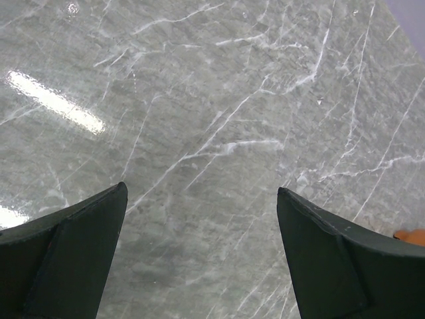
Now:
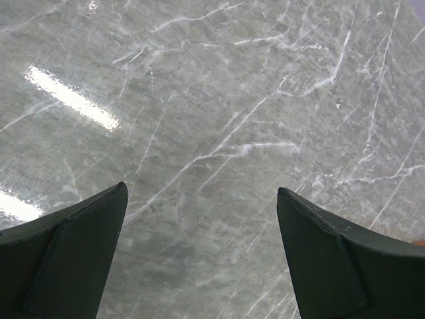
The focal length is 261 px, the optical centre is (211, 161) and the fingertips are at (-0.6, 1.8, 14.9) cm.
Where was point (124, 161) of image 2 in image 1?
[109, 164]
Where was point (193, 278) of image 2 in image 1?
[183, 276]
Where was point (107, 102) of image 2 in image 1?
[90, 105]
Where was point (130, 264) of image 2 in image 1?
[119, 265]
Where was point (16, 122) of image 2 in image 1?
out of view
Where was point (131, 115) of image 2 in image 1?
[114, 117]
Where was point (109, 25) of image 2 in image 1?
[90, 28]
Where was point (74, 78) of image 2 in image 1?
[55, 82]
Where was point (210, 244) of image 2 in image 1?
[198, 243]
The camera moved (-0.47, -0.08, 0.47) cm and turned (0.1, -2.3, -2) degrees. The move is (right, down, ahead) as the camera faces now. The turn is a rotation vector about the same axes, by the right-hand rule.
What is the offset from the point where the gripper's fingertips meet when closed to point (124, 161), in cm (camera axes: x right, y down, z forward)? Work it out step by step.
Same point in image 1: (109, 164)
Lens distortion: small
Corrected for the turn = (109, 164) rotated by (-0.1, 2.3, 2) degrees = (121, 161)
Parallax in x = 121 − 124 = -3 px, too small to triangulate
Depth by eye ≈ 26.4 cm
Right of the camera = (x − centre x) × depth / focal length = (124 − 211) × 26.4 / 261 = -8.8 cm
Down from the camera = (y − centre y) × depth / focal length = (161 − 161) × 26.4 / 261 = 0.0 cm
Offset = (right, down, depth) − fingertips = (-8.8, 0.0, 26.4) − (-0.6, 1.8, 14.9) = (-8.2, -1.8, 11.5) cm
Between the fingers? no
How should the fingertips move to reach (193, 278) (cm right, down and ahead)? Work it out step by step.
Same point in image 1: (183, 276)
Lens distortion: small
Corrected for the turn = (183, 276) rotated by (-0.1, 2.3, 2) degrees = (190, 275)
Parallax in x = 190 − 193 = -3 px, too small to triangulate
Depth by eye ≈ 29.8 cm
Right of the camera = (x − centre x) × depth / focal length = (193 − 211) × 29.8 / 261 = -2.1 cm
Down from the camera = (y − centre y) × depth / focal length = (278 − 161) × 29.8 / 261 = 13.4 cm
Offset = (right, down, depth) − fingertips = (-2.1, 13.4, 29.8) − (-0.6, 1.8, 14.9) = (-1.5, 11.6, 14.9) cm
Between the fingers? no
